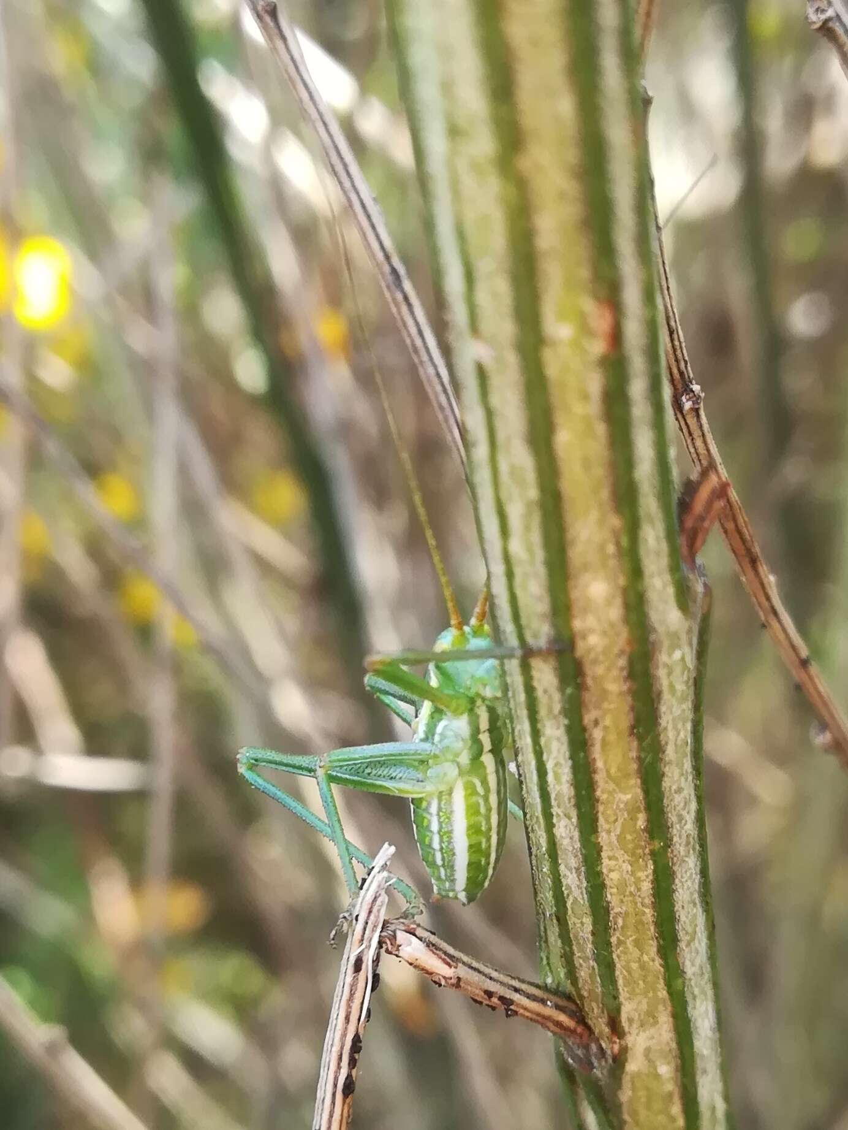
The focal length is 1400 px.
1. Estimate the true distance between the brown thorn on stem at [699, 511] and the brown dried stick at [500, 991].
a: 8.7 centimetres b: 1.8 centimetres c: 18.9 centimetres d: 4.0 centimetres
d
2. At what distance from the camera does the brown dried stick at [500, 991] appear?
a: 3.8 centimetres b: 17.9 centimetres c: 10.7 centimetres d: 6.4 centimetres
c
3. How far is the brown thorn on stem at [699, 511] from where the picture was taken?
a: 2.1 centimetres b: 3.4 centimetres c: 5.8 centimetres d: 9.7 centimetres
d
